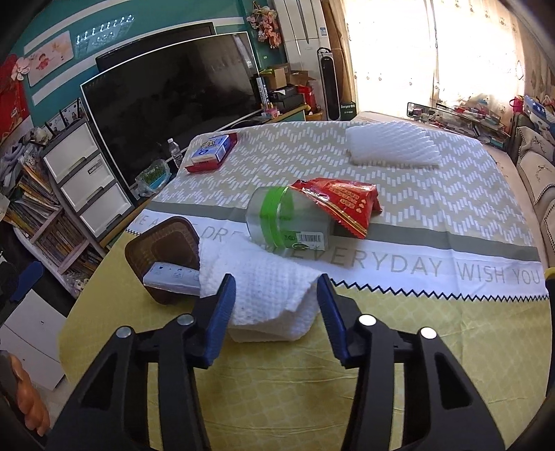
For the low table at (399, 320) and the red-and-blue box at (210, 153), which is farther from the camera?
The red-and-blue box
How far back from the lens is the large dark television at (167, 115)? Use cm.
124.5 centimetres
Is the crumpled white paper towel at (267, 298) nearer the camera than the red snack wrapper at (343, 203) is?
Yes
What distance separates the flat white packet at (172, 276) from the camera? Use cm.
16.3 centimetres
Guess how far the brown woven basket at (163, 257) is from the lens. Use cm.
18.3 centimetres
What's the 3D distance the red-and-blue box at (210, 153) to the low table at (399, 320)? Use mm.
378 millimetres
